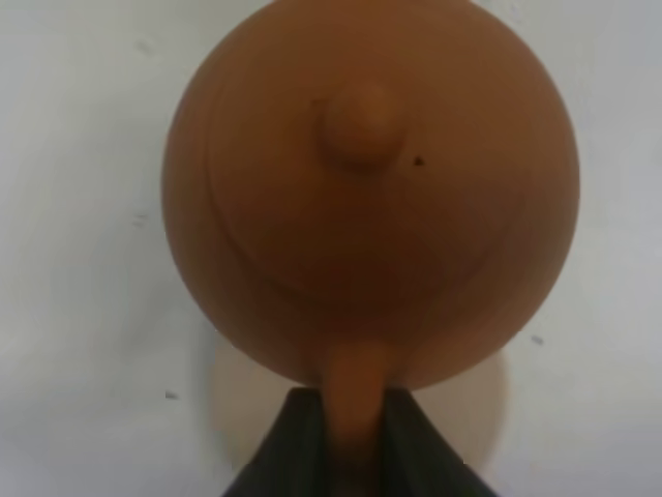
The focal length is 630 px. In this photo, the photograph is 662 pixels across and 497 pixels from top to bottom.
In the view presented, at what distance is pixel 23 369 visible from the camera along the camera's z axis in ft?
0.752

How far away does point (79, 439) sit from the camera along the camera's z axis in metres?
0.232

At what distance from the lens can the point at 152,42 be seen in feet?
0.721

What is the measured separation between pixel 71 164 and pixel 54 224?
0.023 metres

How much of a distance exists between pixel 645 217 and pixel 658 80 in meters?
0.046

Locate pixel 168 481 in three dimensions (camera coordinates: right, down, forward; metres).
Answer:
(-0.060, 0.088, 0.235)

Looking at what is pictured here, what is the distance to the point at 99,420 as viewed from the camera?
23.1cm

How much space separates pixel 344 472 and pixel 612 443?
16.1 centimetres

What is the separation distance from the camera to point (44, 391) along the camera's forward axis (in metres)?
0.230

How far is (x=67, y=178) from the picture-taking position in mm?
228

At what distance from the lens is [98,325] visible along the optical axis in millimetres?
228

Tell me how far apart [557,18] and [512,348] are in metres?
0.113

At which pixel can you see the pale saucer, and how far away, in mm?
(232, 399), 228 mm

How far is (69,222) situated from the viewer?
228mm

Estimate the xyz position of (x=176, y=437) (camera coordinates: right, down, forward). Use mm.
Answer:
(-56, 70, 232)
